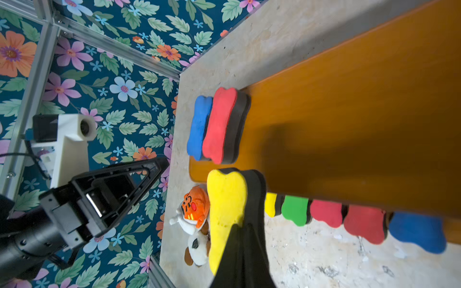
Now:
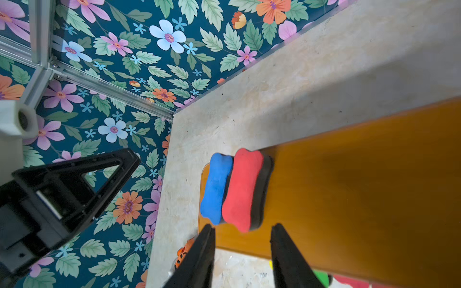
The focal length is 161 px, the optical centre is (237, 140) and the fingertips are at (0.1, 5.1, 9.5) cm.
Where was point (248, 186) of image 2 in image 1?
[223, 122]
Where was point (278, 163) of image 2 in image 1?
[254, 101]
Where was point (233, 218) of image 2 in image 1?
[210, 152]
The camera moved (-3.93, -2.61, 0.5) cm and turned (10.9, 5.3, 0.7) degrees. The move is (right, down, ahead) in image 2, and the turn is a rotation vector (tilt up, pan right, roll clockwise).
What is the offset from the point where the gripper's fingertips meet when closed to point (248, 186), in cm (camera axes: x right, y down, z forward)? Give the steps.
Match in image 1: (223, 122)
Lens distortion: small
Without the rotation = (223, 122) rotated by (-10.9, -5.3, -0.7) degrees = (208, 153)
Shift in x = 208 - 248 = -40 px
Pixels from centre = 208 - 237 = -29 px
Depth = (focal length * move right - pixels from centre * move ahead) / shift = (161 * (-3.93) - (-29) * 0.5) / (-40) = (-632.73 - (-14.5)) / (-40) = -618.23 / (-40) = 15.5 cm
Right of the camera: about 1.1 cm
Down from the camera: about 4.1 cm
From the fingertips = (right, down, depth) - fingertips = (1.1, 4.1, 15.5) - (0.1, 5.1, 9.5) = (1.0, -1.0, 6.0) cm
Between the fingers? no
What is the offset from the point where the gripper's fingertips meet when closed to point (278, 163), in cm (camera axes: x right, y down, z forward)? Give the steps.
Match in image 1: (254, 101)
Lens distortion: small
Without the rotation = (254, 101) rotated by (-10.9, -5.3, -0.7) degrees = (238, 132)
Shift in x = 238 - 278 = -40 px
Pixels from centre = 238 - 237 = 1 px
Depth = (focal length * move right - pixels from centre * move ahead) / shift = (161 * (-3.93) - 1 * 0.5) / (-40) = (-632.73 - 0.5) / (-40) = -633.23 / (-40) = 15.8 cm
Right of the camera: about 4.1 cm
Down from the camera: about 2.1 cm
From the fingertips = (right, down, depth) - fingertips = (4.1, 2.1, 15.8) - (0.1, 5.1, 9.5) = (4.0, -3.0, 6.3) cm
Between the fingers? no
